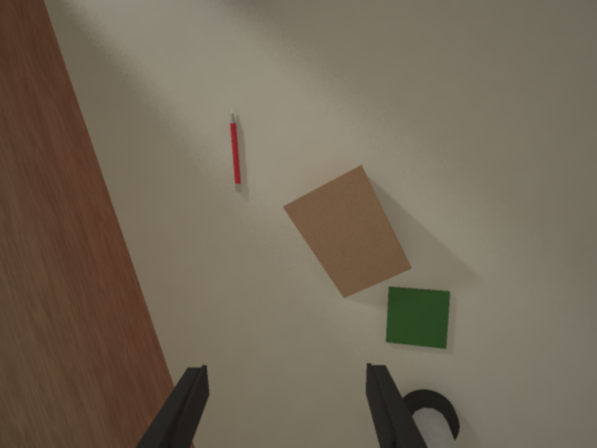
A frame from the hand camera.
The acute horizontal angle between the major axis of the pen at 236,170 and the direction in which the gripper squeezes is 87°.
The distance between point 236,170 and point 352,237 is 22.0 cm.
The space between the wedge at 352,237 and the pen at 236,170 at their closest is 9.5 cm.
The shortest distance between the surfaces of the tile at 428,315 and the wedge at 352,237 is 1.1 cm.
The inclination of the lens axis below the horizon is 78°.
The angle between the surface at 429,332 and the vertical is 90°.
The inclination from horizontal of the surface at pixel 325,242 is 28°.
